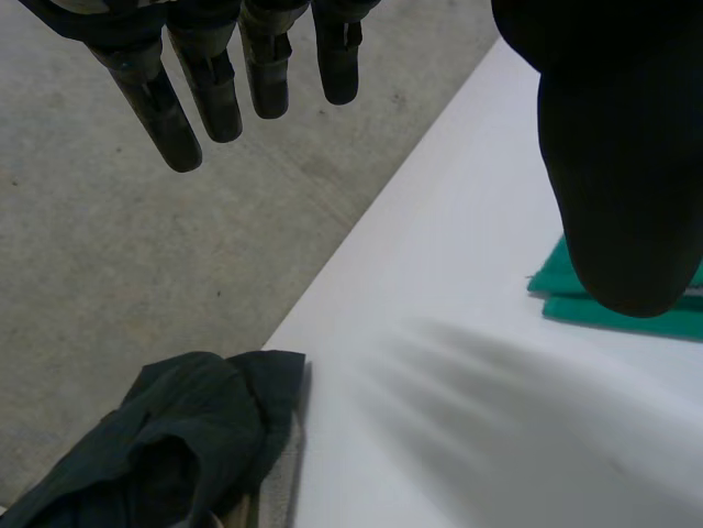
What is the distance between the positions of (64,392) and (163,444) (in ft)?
1.155

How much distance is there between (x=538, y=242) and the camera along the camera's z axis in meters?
0.308

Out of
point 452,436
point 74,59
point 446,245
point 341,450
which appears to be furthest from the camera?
point 74,59

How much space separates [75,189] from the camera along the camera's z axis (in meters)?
0.540

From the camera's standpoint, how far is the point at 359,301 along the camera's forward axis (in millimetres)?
477

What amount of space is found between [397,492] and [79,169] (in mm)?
533

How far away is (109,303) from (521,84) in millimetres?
598

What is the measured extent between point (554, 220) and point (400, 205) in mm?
289

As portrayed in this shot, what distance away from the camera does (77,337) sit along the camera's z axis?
0.552m

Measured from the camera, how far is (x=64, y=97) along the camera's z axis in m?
0.528

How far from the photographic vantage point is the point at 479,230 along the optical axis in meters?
0.381

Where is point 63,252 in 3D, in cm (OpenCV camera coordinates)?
(-36.5, -1.9, 53.9)

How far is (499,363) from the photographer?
26.6 cm

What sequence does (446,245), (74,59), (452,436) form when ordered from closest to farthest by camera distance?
(452,436) < (446,245) < (74,59)

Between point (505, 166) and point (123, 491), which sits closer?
point (123, 491)

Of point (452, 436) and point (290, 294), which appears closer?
point (452, 436)

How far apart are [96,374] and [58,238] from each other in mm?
182

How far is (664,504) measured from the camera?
164 millimetres

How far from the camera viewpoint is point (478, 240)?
0.370 metres

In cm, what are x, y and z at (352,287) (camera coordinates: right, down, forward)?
(-0.1, 2.4, 52.2)

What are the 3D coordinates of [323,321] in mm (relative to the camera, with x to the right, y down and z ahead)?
(-35, 65, 518)

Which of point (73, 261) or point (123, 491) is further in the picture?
point (73, 261)

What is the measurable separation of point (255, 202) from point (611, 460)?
54.0 centimetres
